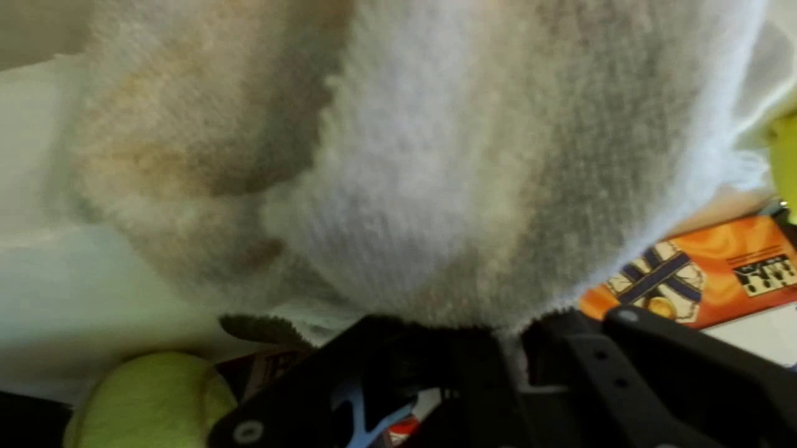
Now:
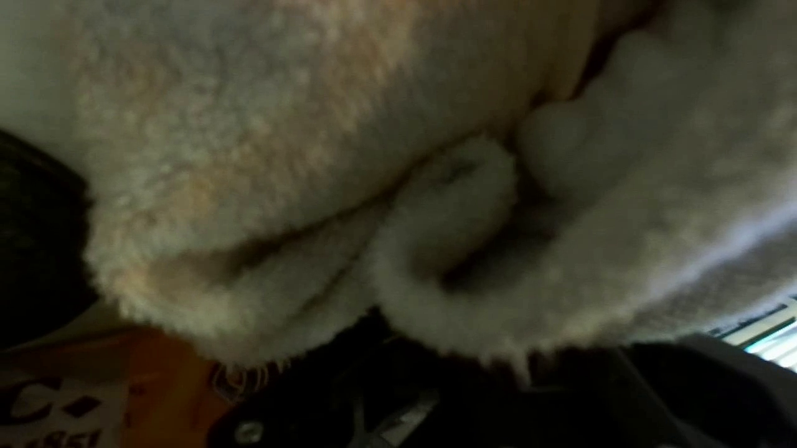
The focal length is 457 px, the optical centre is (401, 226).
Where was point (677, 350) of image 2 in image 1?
on the gripper
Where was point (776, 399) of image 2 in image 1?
on the gripper
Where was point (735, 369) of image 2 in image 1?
on the gripper
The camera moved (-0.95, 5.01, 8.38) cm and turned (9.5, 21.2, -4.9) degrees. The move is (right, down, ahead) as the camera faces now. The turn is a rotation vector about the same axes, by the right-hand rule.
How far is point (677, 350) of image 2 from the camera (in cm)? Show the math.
In image 1: it moves with the camera, so can't triangulate
Depth by eye ≈ 10.7 cm
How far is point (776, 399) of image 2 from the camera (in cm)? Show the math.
In image 1: it moves with the camera, so can't triangulate
Depth by eye ≈ 9.1 cm
